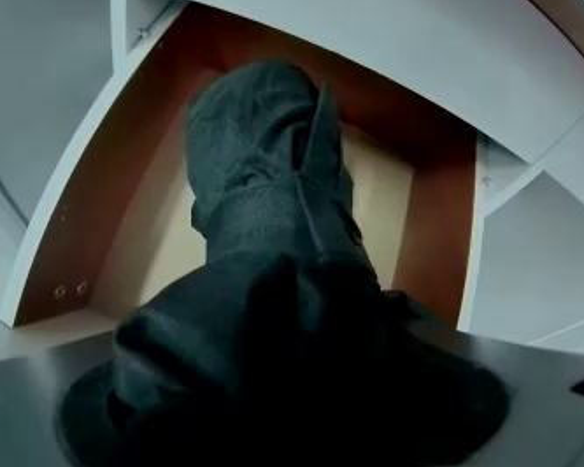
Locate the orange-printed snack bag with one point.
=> I don't see any orange-printed snack bag in this image.
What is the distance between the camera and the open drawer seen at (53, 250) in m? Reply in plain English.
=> 0.134 m.
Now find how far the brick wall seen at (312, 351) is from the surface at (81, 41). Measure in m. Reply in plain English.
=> This image doesn't seem to have a brick wall in it.
